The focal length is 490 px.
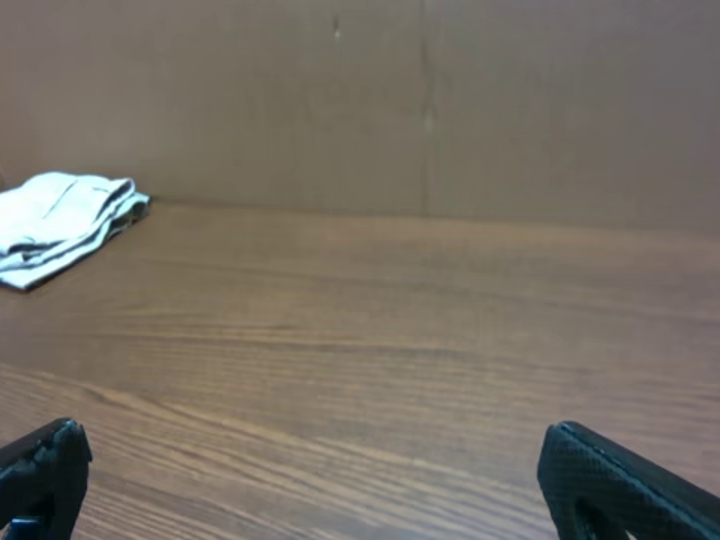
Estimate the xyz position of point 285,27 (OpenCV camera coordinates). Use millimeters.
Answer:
(-90, -293, 578)

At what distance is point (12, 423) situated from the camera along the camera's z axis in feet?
1.283

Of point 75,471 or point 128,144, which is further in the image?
point 128,144

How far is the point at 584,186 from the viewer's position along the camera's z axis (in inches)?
23.30

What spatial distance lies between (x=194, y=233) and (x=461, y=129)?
1.253 ft

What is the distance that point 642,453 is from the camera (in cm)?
34.8

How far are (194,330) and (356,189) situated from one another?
11.92 inches

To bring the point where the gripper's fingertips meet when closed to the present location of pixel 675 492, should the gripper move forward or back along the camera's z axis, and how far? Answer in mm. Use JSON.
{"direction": "back", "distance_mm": 26}

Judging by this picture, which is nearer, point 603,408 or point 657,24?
point 603,408

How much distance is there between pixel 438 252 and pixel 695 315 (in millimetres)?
249

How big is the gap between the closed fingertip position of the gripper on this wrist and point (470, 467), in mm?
281

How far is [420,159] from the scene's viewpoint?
0.625 metres

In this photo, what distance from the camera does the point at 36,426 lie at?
389 mm

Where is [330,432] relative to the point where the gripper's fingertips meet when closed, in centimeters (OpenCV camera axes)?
(-1.4, 9.0, 27.9)

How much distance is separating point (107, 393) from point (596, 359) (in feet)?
1.396

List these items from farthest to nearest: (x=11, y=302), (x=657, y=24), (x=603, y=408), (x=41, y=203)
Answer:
(x=41, y=203), (x=11, y=302), (x=657, y=24), (x=603, y=408)

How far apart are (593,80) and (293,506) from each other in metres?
0.502

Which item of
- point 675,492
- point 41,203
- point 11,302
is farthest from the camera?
point 41,203

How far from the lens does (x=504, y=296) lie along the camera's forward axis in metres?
0.507

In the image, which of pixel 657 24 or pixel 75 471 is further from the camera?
pixel 657 24

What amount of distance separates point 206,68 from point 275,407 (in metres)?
0.470

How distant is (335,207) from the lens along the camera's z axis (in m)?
0.697

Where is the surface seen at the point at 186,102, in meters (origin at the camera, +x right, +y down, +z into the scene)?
(-0.247, -0.238, 0.669)

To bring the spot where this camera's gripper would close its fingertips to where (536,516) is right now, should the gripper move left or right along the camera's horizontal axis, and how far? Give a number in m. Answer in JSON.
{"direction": "right", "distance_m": 0.118}

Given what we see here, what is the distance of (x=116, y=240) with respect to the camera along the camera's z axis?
672 mm

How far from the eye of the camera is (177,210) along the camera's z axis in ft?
2.439

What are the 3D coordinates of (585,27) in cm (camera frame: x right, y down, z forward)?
(22.4, -24.3, 50.5)
